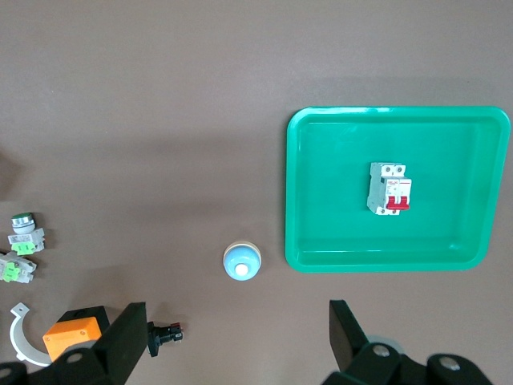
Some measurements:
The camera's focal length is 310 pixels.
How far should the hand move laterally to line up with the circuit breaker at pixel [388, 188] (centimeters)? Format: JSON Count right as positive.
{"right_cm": 19.8}

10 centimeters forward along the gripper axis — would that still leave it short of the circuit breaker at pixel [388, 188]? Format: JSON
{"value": true}

